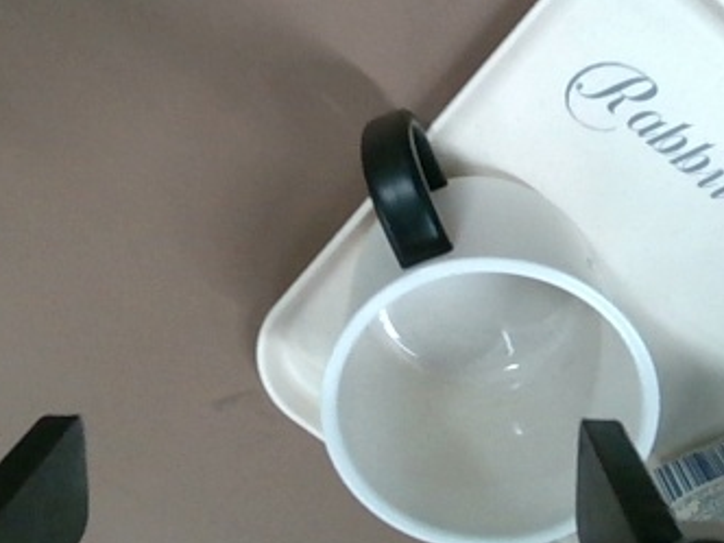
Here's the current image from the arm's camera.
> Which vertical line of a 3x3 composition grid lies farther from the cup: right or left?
left
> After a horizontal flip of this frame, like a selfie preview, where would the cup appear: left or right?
left
